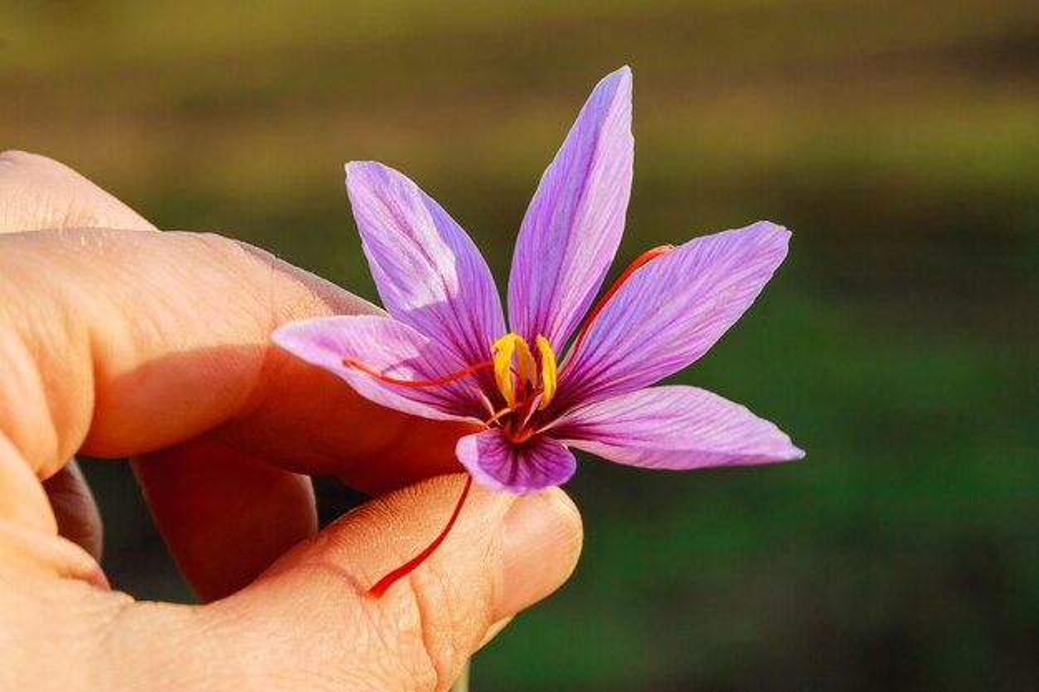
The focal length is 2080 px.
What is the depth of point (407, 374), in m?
0.254
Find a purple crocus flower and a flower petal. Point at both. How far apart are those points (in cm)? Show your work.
Purple crocus flower: at (548, 307), depth ≈ 26.5 cm
Flower petal: at (575, 218), depth ≈ 26.1 cm
Gap in the image plane ≈ 1.2 cm
Depth gap = 26.5 - 26.1 = 0.4 cm
Straight-line distance = √(gap in the image plane² + depth gap²) = √(1.2² + 0.4²) = 1.3 cm
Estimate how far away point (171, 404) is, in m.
0.287
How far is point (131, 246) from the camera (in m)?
0.285
